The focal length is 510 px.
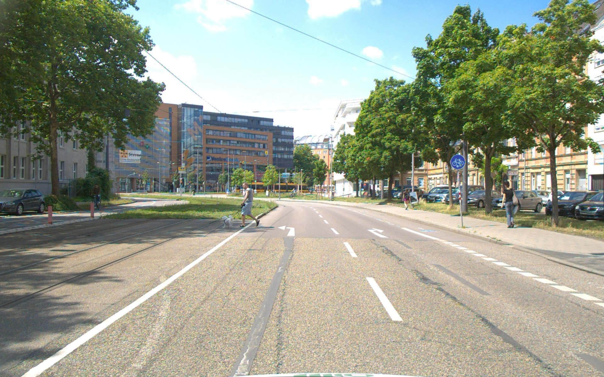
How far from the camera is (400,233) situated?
1880 cm

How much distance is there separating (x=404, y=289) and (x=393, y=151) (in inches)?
1599

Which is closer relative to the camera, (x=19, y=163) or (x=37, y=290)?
(x=37, y=290)

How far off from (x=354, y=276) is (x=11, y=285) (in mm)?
5633

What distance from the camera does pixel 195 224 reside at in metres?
20.5

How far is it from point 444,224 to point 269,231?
355 inches

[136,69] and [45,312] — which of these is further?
[136,69]

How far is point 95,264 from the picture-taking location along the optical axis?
10.3 meters

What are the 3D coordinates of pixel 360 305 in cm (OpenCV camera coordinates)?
(75, 158, 701)

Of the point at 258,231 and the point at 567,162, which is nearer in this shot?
the point at 258,231

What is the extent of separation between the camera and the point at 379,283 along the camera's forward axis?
861cm

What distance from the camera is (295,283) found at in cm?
845

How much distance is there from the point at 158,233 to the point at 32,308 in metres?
10.6

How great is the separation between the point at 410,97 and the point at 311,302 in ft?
73.1

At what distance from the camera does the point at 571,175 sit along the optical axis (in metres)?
49.0

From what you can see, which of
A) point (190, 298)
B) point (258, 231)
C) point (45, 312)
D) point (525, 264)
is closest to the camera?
point (45, 312)

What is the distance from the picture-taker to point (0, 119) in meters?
37.8

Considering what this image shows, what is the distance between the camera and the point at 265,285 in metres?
8.30

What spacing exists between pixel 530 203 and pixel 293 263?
28.1 m

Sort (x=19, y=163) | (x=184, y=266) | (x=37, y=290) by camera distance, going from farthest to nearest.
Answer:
(x=19, y=163) > (x=184, y=266) > (x=37, y=290)

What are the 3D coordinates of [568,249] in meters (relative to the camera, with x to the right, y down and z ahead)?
(7.15, 1.68, 13.89)

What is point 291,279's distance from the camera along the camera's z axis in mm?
8786

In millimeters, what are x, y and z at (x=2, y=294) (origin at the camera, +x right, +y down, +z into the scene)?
(-4428, 1514, 7380)
